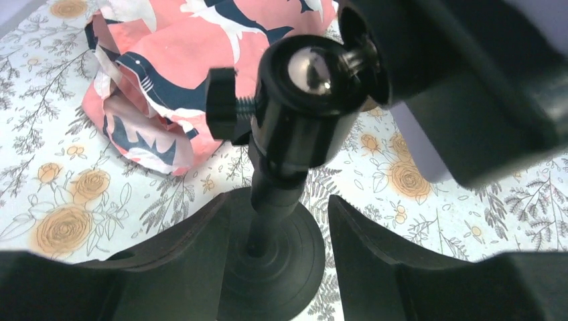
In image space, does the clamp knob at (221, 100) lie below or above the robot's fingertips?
In the picture, the clamp knob at (221, 100) is above the robot's fingertips.
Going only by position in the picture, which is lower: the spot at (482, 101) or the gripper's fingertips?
The gripper's fingertips are lower in the picture.
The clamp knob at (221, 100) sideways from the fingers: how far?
The side-to-side move that centers the gripper on the clamp knob at (221, 100) is 1.7 cm to the left.
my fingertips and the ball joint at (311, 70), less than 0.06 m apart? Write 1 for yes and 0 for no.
0
